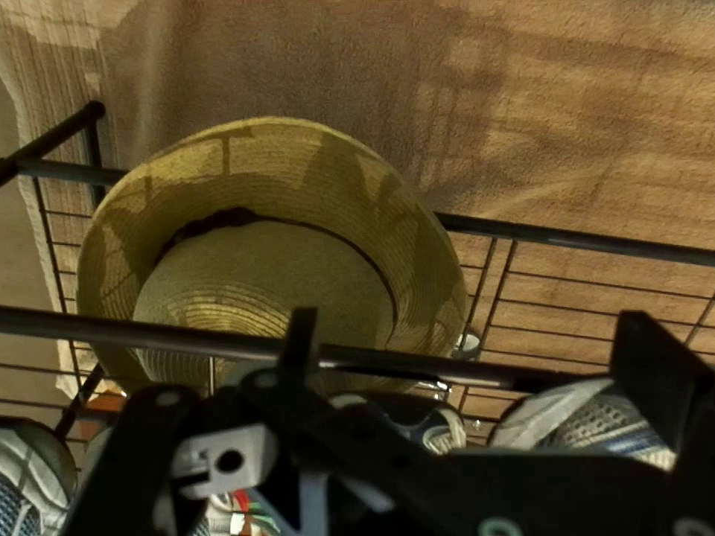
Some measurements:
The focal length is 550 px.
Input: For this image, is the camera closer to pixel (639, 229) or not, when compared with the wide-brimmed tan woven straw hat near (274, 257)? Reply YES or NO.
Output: NO
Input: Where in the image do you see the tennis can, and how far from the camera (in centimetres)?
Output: This photo doesn't show any tennis can.
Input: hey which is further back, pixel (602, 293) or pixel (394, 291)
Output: pixel (602, 293)
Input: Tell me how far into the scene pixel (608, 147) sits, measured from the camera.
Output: 54.7 centimeters
